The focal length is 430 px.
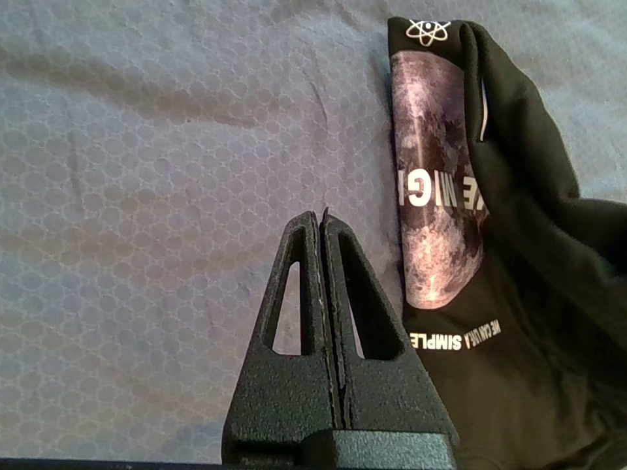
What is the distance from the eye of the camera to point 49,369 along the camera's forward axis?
14.5 cm

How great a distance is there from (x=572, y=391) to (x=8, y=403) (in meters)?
0.341

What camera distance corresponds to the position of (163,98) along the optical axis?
170mm

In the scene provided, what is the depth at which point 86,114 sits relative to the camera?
0.153 metres

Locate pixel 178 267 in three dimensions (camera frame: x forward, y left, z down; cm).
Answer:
(17.5, 5.7, 1.4)

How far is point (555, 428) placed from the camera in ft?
1.008

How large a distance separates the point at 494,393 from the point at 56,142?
275 millimetres

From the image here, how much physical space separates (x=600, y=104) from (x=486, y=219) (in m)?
0.199

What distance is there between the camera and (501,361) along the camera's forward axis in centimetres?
28.1

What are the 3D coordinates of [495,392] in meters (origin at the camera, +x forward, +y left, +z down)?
(0.274, -0.113, 0.099)

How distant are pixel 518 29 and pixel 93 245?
316 mm

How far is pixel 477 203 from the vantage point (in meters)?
0.266

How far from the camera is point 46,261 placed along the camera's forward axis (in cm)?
14.5

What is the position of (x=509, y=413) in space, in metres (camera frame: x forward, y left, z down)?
(0.282, -0.126, 0.115)

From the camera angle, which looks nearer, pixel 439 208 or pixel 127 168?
pixel 127 168

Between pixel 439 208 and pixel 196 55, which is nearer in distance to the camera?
pixel 196 55

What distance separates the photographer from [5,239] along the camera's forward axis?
0.450 ft

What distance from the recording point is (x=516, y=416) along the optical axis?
0.936 feet

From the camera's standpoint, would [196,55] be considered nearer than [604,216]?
Yes

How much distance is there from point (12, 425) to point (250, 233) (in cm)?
11.6

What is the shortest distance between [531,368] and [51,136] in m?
0.313
